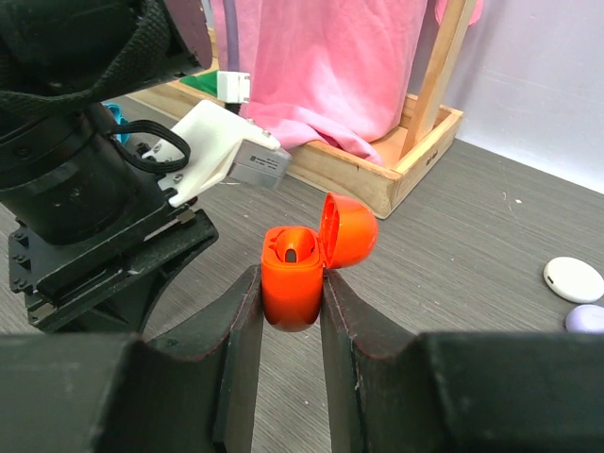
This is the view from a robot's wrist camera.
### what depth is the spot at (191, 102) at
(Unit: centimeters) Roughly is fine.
About 49cm.

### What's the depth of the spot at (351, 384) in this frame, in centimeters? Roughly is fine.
Looks like 6cm.

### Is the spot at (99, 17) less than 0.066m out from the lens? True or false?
False.

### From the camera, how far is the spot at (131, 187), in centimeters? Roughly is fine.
The depth is 19cm.

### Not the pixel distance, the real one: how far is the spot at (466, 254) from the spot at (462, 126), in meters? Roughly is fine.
approx 0.29m

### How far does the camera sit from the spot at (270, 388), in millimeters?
The camera is 257mm from the spot at (270, 388).

